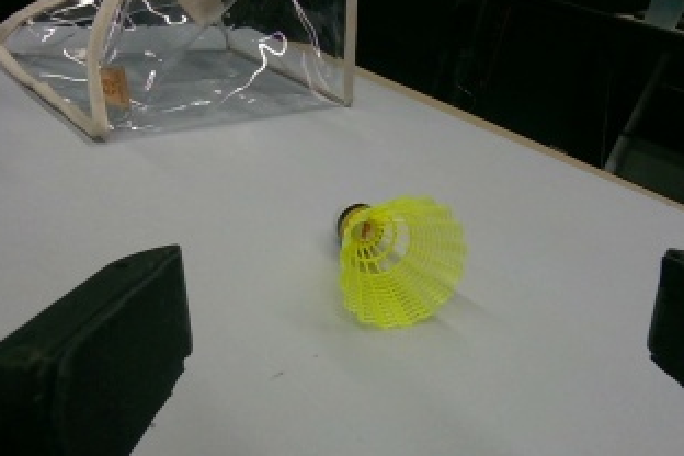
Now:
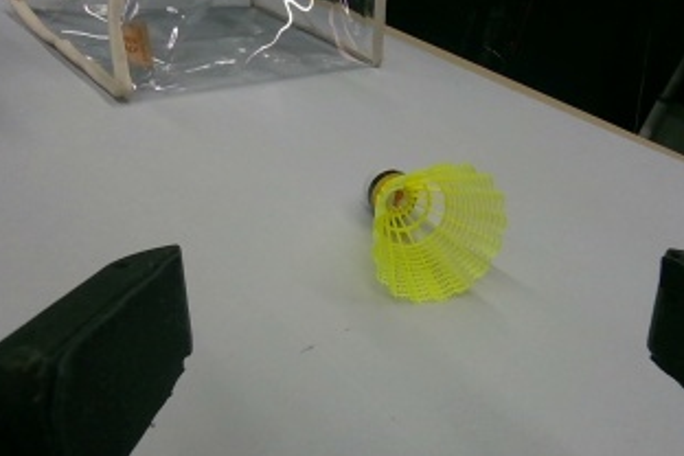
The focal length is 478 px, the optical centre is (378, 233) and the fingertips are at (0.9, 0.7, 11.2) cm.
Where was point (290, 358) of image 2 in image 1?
[261, 384]
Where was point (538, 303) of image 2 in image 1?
[501, 327]
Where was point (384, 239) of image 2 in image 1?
[351, 268]
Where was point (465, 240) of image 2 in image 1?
[429, 268]
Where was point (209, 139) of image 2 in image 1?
[184, 176]
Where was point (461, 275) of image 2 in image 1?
[426, 301]
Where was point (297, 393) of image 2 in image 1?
[267, 417]
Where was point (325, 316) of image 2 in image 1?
[295, 344]
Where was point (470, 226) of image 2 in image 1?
[433, 255]
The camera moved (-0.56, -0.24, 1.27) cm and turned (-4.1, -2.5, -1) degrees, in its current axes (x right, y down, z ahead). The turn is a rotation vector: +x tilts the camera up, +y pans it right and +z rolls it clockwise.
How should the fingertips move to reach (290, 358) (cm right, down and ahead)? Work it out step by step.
Same point in image 1: (261, 384)
Lens distortion: small
Without the rotation = (261, 384) rotated by (4.1, 2.5, 1) degrees = (283, 344)
Parallax in y = 344 − 358 = -14 px
Pixels from centre = 344 − 233 = 111 px
Depth = (focal length × move down − pixels from centre × move ahead) ÷ parallax = (478 × (-0.24) − 111 × 1.27) ÷ (-14) = (-114.72 − 140.97) ÷ (-14) = -255.69 ÷ (-14) = 18.3 cm
Right of the camera = (x − centre x) × depth ÷ focal length = (290 − 378) × 18.3 ÷ 478 = -3.4 cm
Down from the camera = (y − centre y) × depth ÷ focal length = (358 − 233) × 18.3 ÷ 478 = 4.8 cm
From the fingertips = (right, down, depth) − fingertips = (-3.4, 4.8, 18.3) − (0.9, 0.7, 11.2) = (-4.3, 4.1, 7.1) cm
Would the fingertips close on that exact spot? no
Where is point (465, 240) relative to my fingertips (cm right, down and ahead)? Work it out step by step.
Same point in image 1: (429, 268)
Lens distortion: small
Without the rotation = (429, 268) rotated by (4.1, 2.5, 1) degrees = (450, 235)
Parallax in x = 450 − 465 = -15 px
Pixels from centre = 450 − 378 = 72 px
Depth = (focal length × move right − pixels from centre × move ahead) ÷ parallax = (478 × (-0.56) − 72 × 1.27) ÷ (-15) = (-267.68 − 91.44) ÷ (-15) = -359.12 ÷ (-15) = 23.9 cm
Right of the camera = (x − centre x) × depth ÷ focal length = (465 − 378) × 23.9 ÷ 478 = 4.3 cm
Down from the camera = (y − centre y) × depth ÷ focal length = (240 − 233) × 23.9 ÷ 478 = 0.3 cm
From the fingertips = (right, down, depth) − fingertips = (4.3, 0.3, 23.9) − (0.9, 0.7, 11.2) = (3.4, -0.4, 12.7) cm
Would the fingertips close on that exact spot? no
